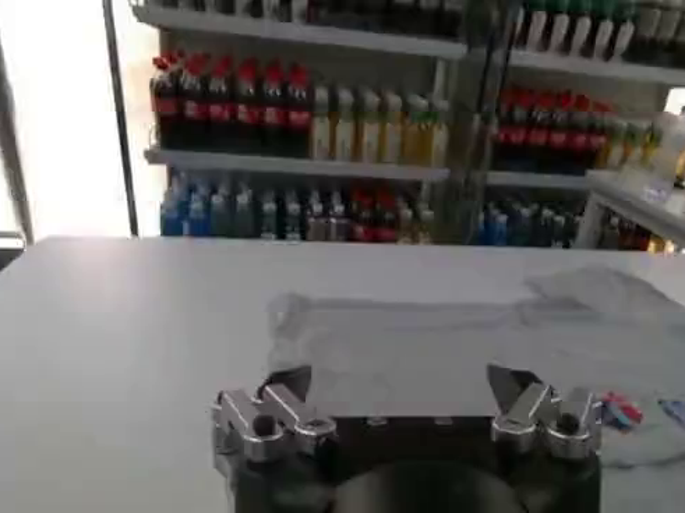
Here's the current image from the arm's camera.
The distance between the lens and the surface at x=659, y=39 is 1.37 metres.
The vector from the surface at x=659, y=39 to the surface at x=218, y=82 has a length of 1.34 metres.
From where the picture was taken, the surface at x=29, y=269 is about 0.55 metres away.
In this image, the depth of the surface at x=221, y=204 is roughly 1.39 metres.
